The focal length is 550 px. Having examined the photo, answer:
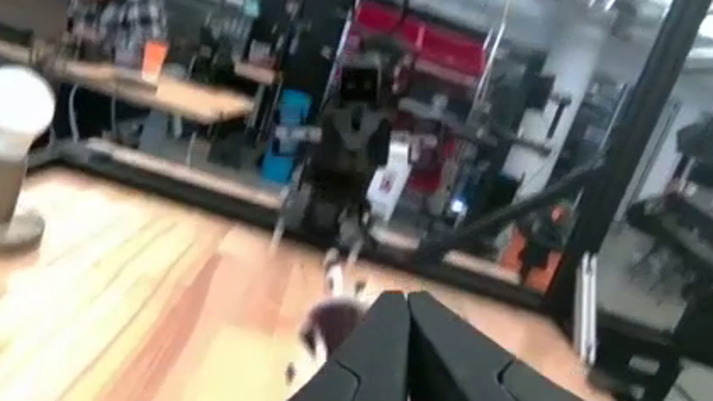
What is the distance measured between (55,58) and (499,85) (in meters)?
3.30

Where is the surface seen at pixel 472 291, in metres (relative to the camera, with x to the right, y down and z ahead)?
(0.168, 0.132, 0.791)

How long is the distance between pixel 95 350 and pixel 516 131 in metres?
4.09

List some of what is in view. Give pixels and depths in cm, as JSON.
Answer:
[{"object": "person", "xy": [116, 16], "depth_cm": 232.9}]

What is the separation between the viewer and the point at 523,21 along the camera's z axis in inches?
172.99

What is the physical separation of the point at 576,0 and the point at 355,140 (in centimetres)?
439.9

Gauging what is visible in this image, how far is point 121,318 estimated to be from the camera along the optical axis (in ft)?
1.47

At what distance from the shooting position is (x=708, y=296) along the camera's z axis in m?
0.81

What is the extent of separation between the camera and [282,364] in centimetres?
46.1

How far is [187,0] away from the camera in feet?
9.28

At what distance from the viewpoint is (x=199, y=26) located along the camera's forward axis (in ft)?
8.95

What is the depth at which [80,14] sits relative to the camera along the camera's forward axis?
2292 mm

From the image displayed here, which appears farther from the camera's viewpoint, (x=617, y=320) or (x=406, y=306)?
(x=617, y=320)

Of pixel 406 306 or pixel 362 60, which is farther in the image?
pixel 362 60

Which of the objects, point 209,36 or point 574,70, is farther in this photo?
point 574,70

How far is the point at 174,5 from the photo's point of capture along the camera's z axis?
108.37 inches

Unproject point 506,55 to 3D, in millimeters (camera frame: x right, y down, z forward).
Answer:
(1196, -1151, 4419)
